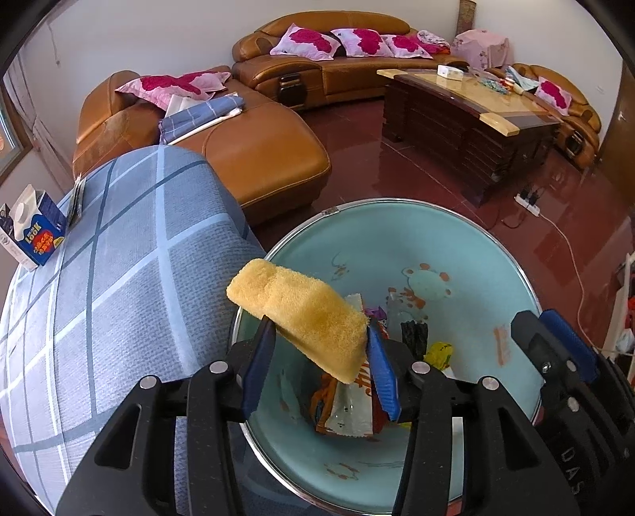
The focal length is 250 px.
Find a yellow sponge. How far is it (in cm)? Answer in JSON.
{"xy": [309, 314], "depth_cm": 10.7}
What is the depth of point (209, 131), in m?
0.75
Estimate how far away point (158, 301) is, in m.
0.14
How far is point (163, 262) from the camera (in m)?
0.15
